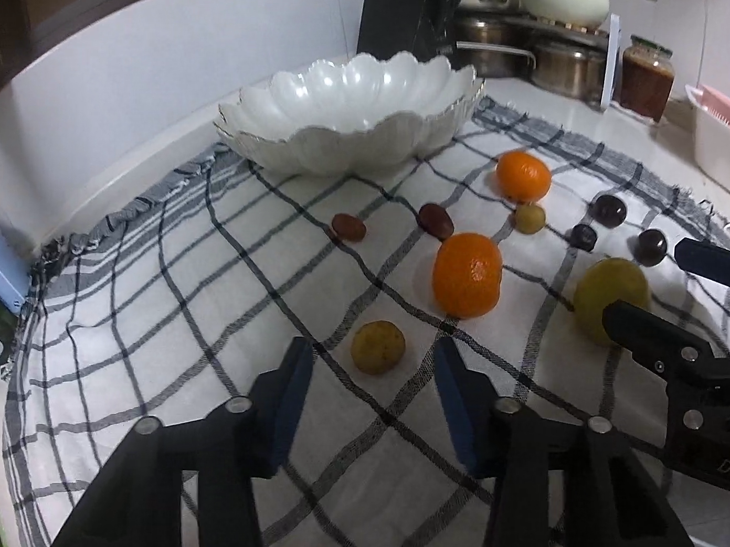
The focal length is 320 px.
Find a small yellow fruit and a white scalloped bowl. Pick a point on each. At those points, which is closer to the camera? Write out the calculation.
Small yellow fruit: pixel (379, 346), depth ≈ 14.8 cm
White scalloped bowl: pixel (324, 147), depth ≈ 21.9 cm
Compare the depths: 14.8 < 21.9
Closer: small yellow fruit
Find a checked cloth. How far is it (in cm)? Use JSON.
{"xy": [166, 325], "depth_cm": 19.0}
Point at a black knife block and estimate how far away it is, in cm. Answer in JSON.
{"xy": [408, 6], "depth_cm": 32.3}
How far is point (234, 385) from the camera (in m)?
0.157
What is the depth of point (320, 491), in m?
0.116
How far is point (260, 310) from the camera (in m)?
0.191
